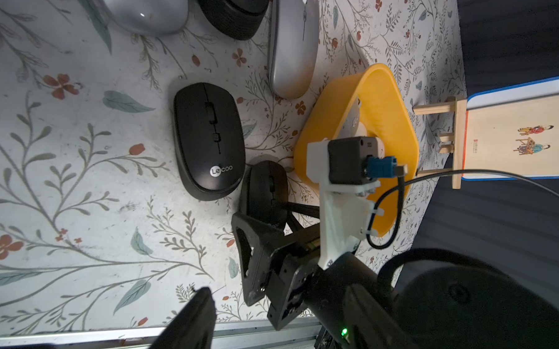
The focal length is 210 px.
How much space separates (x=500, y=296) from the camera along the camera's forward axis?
0.066 meters

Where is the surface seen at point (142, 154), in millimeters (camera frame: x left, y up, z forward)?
(110, 15, 168)

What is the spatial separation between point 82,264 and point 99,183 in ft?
0.201

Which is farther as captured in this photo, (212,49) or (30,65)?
(212,49)

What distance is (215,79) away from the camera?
0.191 m

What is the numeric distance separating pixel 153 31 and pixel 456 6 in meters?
0.623

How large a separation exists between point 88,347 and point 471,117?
0.626 metres

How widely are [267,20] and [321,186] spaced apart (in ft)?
0.542

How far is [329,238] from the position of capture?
0.153m

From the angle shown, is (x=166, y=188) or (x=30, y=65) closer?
(x=30, y=65)

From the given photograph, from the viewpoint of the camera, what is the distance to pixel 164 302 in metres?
0.204

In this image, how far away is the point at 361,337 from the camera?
8.0 cm

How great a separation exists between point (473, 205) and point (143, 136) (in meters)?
0.865

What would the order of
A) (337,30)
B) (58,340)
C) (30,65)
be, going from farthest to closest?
(337,30)
(58,340)
(30,65)

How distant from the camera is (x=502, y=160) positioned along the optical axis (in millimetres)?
428

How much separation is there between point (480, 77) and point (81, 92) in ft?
2.942

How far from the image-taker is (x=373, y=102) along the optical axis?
0.987 ft

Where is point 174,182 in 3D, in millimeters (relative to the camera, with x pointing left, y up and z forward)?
(95, -7, 187)

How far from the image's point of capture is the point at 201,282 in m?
0.225

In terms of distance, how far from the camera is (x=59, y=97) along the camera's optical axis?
0.132 m

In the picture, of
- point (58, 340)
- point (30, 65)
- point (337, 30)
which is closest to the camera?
point (30, 65)

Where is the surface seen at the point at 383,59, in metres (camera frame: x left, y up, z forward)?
(-0.170, 0.176, 0.346)

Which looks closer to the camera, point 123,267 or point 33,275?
point 33,275
